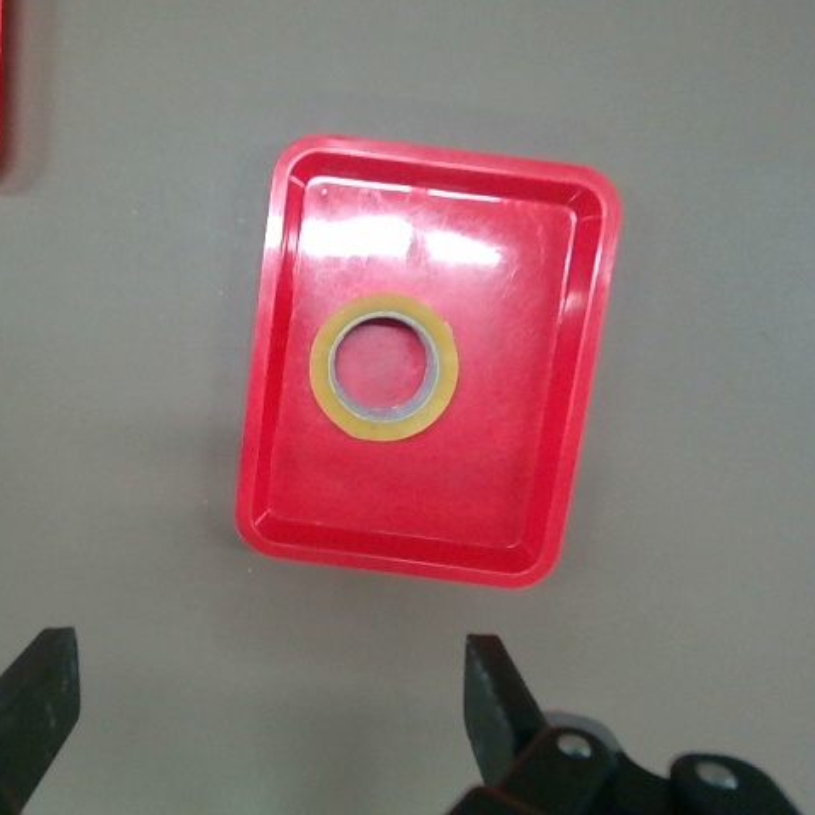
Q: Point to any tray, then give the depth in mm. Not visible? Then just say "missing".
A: (470, 501), 553 millimeters
